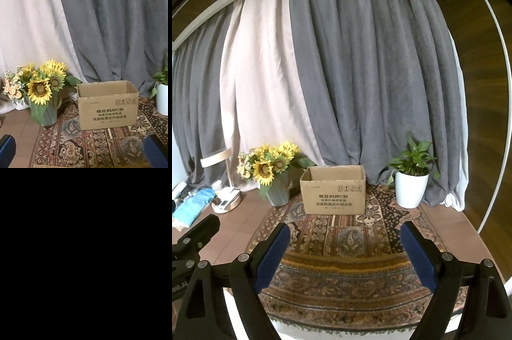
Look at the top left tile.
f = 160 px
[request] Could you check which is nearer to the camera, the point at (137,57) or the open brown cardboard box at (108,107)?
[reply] That would be the open brown cardboard box at (108,107).
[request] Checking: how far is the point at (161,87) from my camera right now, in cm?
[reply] Looks like 61.6 centimetres.
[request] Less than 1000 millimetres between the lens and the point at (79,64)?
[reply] Yes.
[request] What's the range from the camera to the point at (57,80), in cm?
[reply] About 55.9 centimetres.
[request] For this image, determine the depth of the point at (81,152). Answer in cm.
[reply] I'd say 49.3 centimetres.
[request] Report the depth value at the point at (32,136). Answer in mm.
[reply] I'd estimate 585 millimetres.
